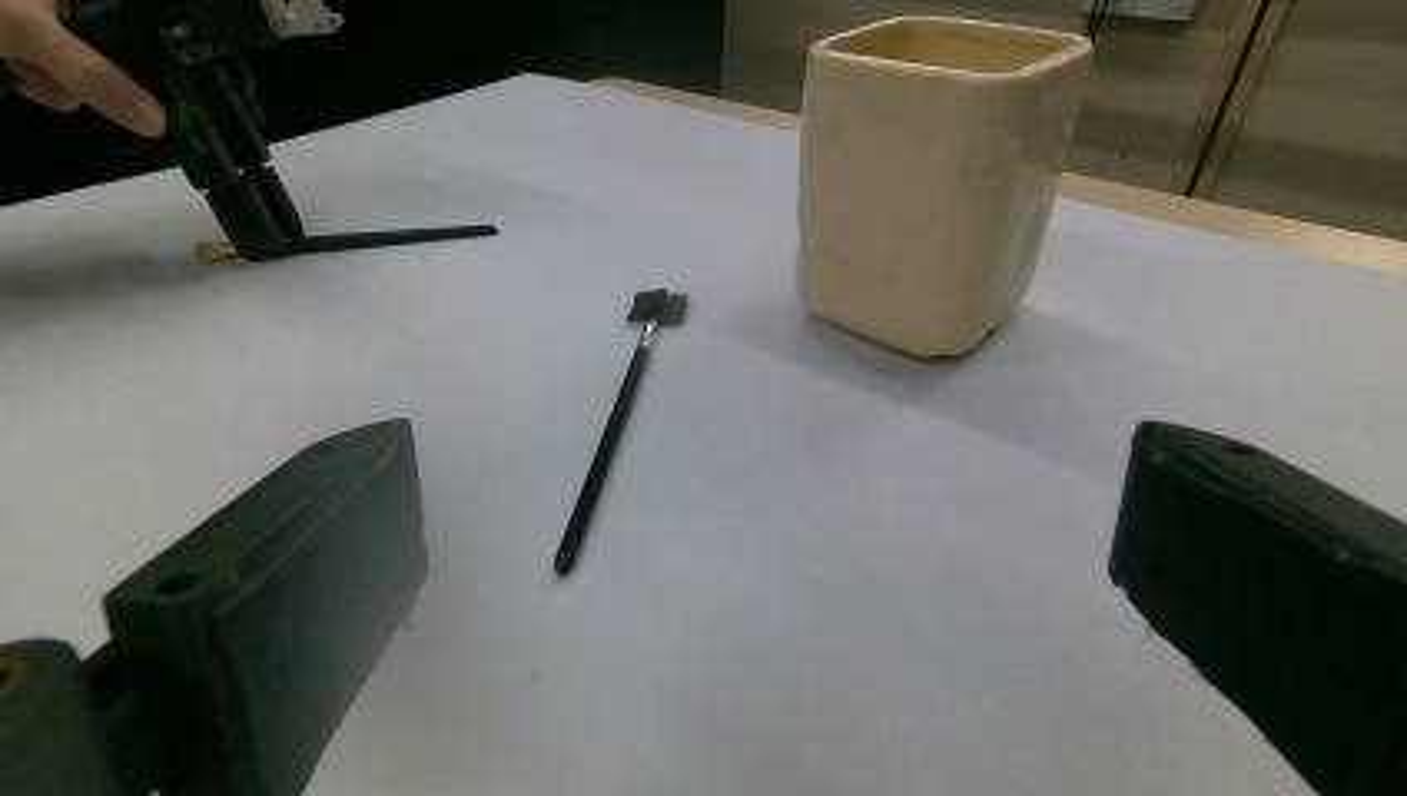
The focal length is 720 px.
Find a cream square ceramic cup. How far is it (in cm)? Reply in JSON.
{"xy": [940, 107], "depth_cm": 22.7}
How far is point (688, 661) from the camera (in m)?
0.186
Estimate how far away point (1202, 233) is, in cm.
37.5
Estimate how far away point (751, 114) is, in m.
0.631
